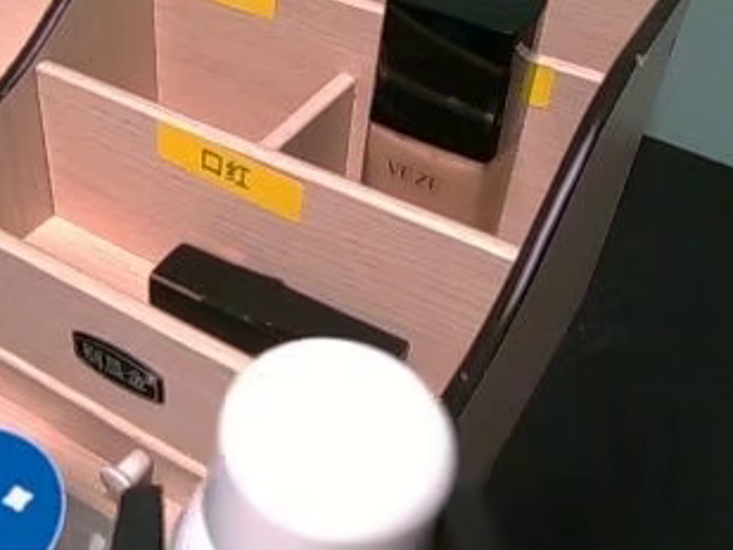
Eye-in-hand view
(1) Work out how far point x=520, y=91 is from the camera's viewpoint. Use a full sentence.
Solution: The z-distance from the camera to point x=520, y=91 is 26 centimetres.
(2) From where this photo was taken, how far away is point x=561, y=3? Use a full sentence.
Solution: Relative to the camera, point x=561, y=3 sits at a depth of 31 centimetres.
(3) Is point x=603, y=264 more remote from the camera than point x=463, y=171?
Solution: Yep
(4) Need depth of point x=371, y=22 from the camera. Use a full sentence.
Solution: From where the picture was taken, point x=371, y=22 is about 28 centimetres away.
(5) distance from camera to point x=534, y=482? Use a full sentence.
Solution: Point x=534, y=482 is at a depth of 31 centimetres.
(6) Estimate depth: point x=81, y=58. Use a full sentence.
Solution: Point x=81, y=58 is at a depth of 30 centimetres.
